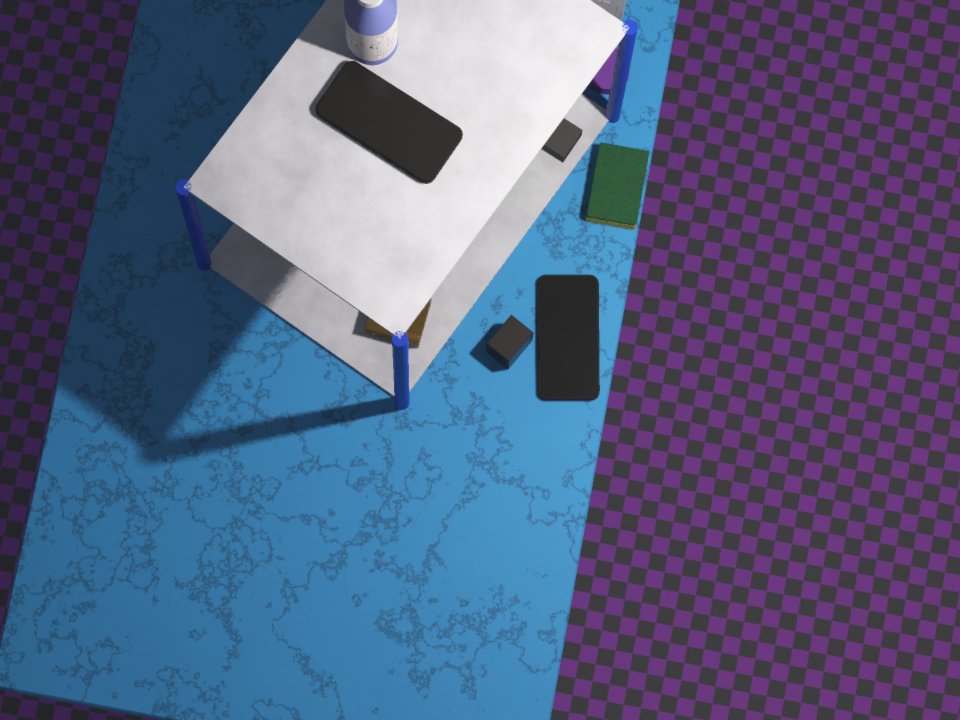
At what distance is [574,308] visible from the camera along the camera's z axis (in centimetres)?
366.8

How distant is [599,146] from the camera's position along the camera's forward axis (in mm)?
3693

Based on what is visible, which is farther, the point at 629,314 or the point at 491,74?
the point at 629,314

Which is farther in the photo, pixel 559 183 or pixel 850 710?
pixel 850 710

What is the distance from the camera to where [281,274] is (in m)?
3.674

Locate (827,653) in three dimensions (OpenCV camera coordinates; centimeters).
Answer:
(46.7, 39.4, 433.0)

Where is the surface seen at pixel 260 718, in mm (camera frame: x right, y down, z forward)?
(-243, 397, 3569)

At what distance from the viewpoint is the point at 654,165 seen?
14.678ft

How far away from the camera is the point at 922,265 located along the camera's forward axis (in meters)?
4.449

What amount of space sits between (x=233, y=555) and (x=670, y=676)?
911mm

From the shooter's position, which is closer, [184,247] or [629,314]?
[184,247]

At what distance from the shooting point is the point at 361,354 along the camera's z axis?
11.992 ft

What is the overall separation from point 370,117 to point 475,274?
35.7 centimetres

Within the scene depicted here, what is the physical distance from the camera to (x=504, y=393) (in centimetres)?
365.4

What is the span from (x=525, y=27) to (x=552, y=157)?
324mm

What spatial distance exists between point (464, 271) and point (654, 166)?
0.853 m

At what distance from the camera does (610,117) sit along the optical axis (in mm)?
3706

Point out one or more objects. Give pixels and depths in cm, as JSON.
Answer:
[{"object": "block", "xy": [562, 140], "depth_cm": 369.0}]
